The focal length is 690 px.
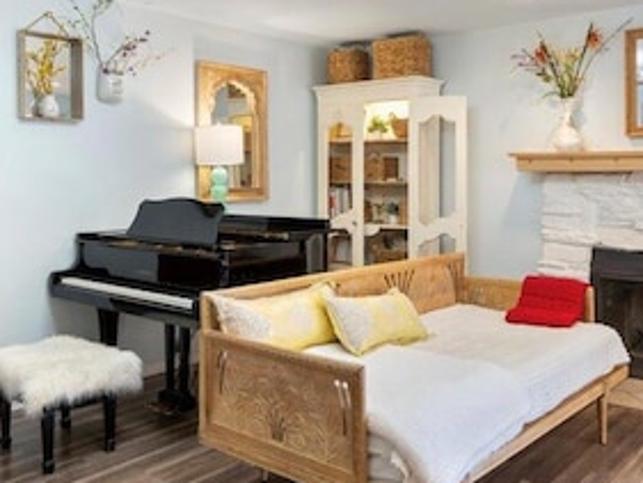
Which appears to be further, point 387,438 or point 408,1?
point 408,1

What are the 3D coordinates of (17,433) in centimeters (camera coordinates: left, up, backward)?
(153, -95, -374)

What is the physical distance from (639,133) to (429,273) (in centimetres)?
168

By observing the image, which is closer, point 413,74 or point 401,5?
point 401,5

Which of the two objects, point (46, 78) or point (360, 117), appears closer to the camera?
point (46, 78)

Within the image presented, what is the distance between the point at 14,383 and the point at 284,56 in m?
3.21

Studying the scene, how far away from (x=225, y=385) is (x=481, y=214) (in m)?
2.83

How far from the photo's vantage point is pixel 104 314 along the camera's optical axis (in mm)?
4165

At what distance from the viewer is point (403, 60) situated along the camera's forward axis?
5.05 metres

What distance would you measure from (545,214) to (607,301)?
2.27 ft

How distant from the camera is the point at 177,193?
15.5ft

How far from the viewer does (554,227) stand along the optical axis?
182 inches

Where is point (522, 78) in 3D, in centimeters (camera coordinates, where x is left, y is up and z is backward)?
(-146, 118, -479)

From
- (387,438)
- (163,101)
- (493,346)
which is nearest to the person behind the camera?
(387,438)

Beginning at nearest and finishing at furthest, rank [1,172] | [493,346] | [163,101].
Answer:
[493,346], [1,172], [163,101]

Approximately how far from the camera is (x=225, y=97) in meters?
5.17

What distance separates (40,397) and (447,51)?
3.65 metres

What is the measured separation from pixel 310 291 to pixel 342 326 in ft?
0.85

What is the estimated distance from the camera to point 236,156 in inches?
180

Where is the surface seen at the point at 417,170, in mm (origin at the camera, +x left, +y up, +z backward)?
(-724, 541, -5081)

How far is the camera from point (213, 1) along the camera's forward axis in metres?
4.21

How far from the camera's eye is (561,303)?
3587 mm

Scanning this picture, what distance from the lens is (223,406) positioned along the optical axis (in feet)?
9.41
